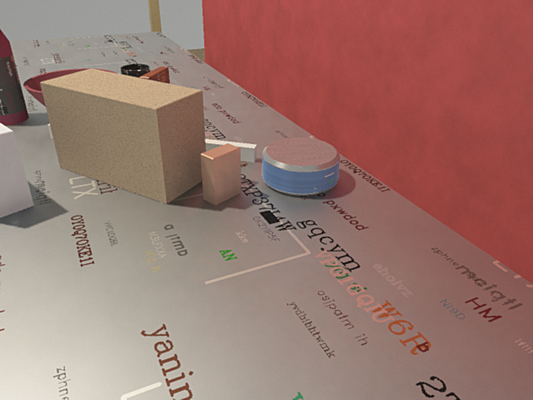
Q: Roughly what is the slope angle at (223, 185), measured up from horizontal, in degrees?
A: 90
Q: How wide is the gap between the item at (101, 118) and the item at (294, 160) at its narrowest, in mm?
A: 61
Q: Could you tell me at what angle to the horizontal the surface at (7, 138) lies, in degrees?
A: 90
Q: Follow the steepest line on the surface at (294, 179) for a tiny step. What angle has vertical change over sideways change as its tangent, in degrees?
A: 90
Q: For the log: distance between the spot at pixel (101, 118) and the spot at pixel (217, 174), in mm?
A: 131
